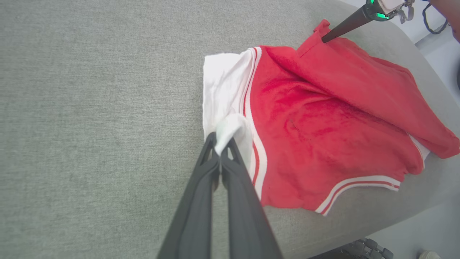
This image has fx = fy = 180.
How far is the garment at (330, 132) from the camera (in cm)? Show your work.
True size ≈ 20.6 cm
Endpoints: (301, 45), (349, 188)
Size in pixels = √((349 - 301)² + (188 - 45)²) = 151 px
Distance = focal length · true size / size in pixels = 180 · 20.6 / 151 = 24.6 cm
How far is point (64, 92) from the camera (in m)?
0.15
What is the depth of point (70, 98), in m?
0.15
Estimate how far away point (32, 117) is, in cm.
13.7
